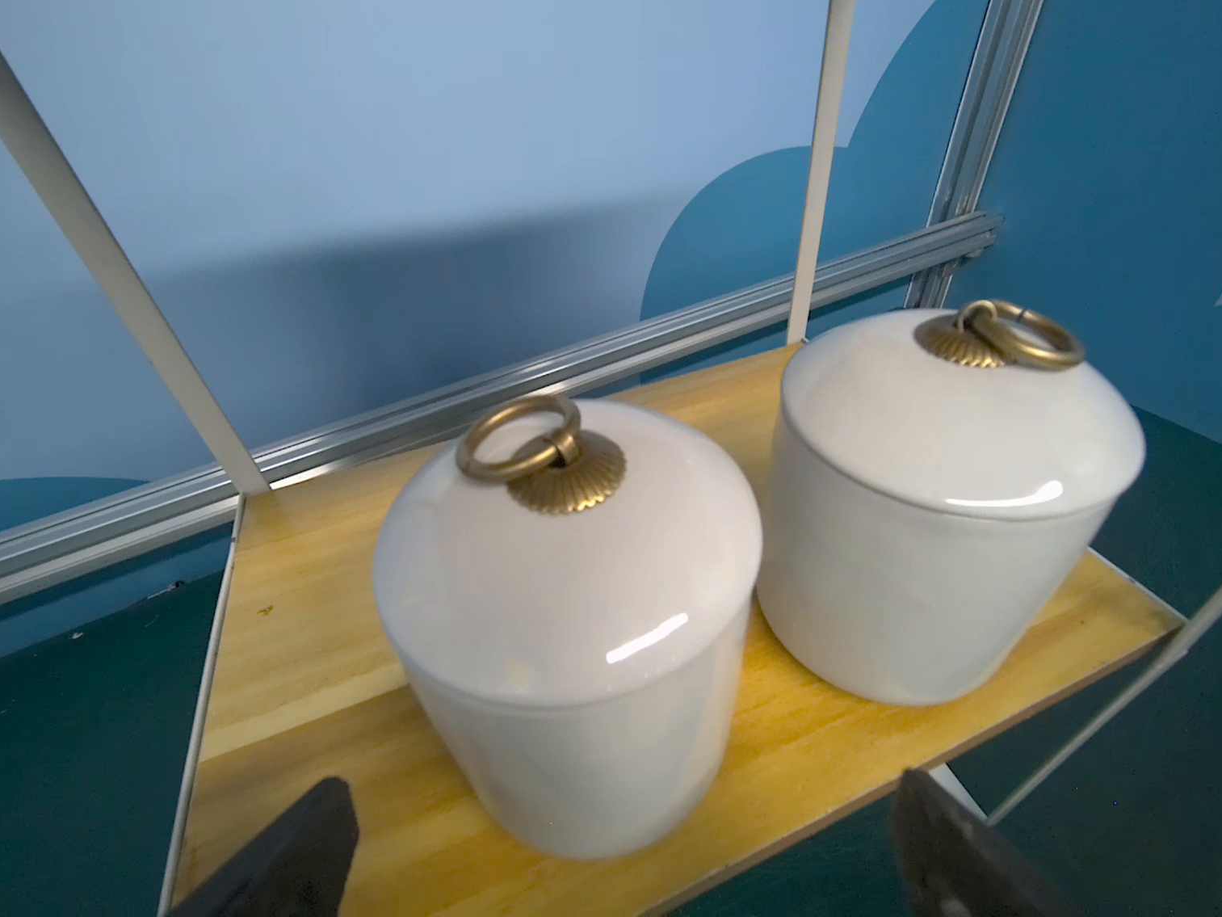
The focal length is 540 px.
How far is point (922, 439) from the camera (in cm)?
10.8
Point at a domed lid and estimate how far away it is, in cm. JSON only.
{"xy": [559, 585], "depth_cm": 8.6}
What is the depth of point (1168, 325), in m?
0.510
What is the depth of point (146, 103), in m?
0.284
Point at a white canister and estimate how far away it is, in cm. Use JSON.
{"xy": [957, 447], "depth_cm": 10.5}
